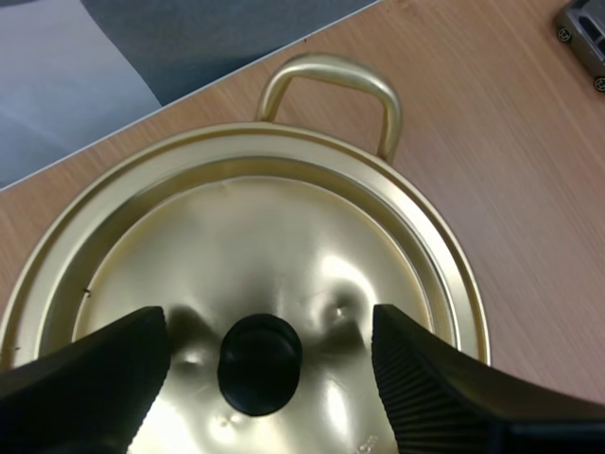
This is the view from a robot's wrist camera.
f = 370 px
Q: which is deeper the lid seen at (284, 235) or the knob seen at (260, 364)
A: lid
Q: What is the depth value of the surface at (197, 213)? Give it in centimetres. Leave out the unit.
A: 14.1
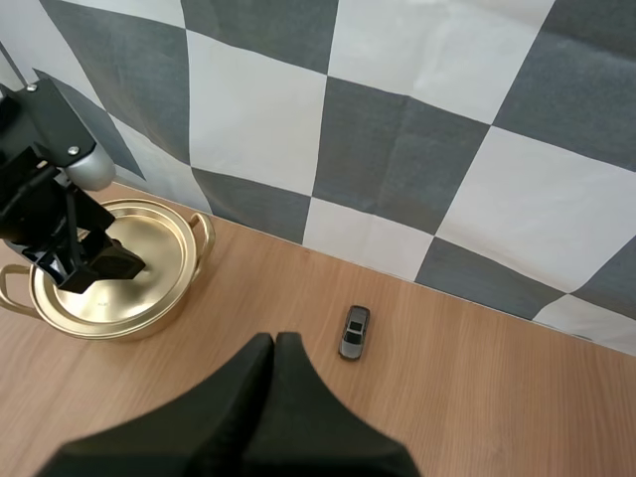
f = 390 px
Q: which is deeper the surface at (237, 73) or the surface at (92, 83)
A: surface at (92, 83)
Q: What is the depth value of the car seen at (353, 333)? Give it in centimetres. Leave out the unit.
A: 44.6
